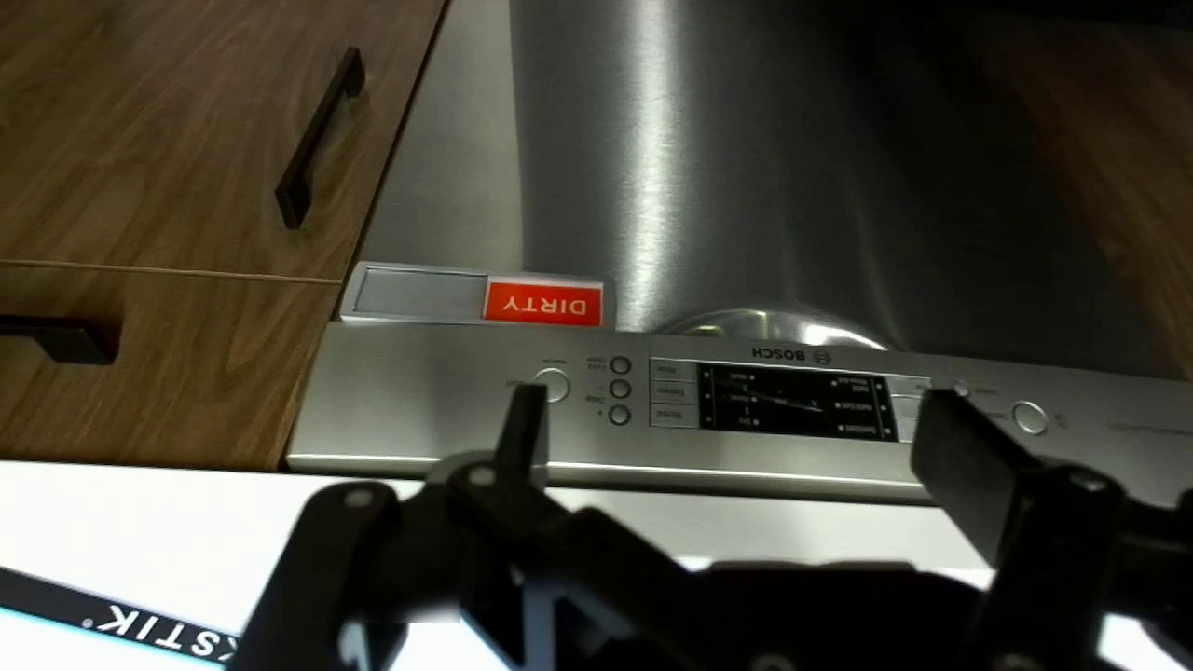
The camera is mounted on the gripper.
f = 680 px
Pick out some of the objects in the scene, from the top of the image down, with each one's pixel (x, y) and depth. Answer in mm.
1. wooden cabinet: [155, 134]; 578 mm
2. stainless steel dishwasher: [803, 221]; 541 mm
3. wooden cabinet: [208, 372]; 430 mm
4. black tape strip: [27, 594]; 330 mm

